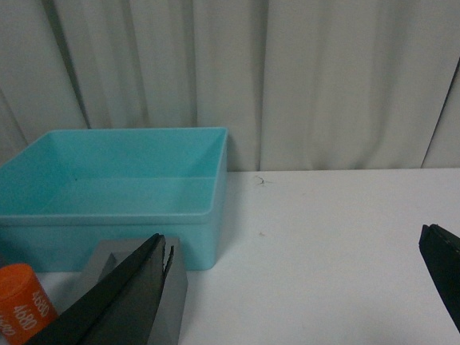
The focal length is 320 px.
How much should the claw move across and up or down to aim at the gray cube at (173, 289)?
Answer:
Left by 9.1 cm, then down by 19.9 cm
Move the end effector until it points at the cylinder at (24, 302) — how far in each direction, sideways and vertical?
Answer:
Left by 23.0 cm, then down by 19.6 cm
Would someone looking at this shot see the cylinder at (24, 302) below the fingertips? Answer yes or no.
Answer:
Yes
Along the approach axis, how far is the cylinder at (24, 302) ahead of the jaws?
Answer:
Approximately 11.9 cm
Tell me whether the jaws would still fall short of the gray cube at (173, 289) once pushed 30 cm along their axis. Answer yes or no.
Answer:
No
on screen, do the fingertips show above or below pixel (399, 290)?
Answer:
Above
